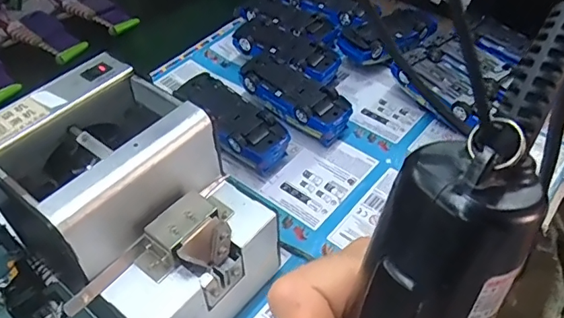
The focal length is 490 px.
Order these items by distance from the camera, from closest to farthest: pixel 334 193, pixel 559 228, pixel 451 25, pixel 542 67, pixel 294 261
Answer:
pixel 542 67, pixel 294 261, pixel 334 193, pixel 451 25, pixel 559 228

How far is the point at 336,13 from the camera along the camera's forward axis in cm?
63.9

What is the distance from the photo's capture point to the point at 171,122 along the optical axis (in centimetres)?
33.5

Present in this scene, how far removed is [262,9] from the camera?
653mm

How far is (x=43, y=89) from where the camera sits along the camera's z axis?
35.7cm

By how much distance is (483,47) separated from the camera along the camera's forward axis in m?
0.581

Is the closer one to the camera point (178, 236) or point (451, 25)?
point (178, 236)

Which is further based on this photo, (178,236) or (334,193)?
(334,193)

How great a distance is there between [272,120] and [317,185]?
3.06 inches

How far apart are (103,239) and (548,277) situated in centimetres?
63.6

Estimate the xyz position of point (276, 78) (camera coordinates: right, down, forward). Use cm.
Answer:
(-0.6, -8.6, 52.9)

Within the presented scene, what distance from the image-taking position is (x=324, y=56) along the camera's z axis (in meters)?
0.568

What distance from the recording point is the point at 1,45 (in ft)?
2.114

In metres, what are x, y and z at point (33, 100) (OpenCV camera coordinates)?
(-0.175, -0.042, 0.349)

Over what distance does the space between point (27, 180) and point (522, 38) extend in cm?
54.9

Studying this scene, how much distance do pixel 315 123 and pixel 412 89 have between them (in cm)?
12.5

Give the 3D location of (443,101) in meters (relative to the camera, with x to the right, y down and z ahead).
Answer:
(0.170, -0.061, 0.521)

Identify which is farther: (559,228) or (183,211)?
(559,228)

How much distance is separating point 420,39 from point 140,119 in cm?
37.3

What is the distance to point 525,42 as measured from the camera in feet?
1.919

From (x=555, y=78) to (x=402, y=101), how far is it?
0.452 meters

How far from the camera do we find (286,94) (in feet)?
1.691

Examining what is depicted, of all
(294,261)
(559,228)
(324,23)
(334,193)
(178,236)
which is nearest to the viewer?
(178,236)
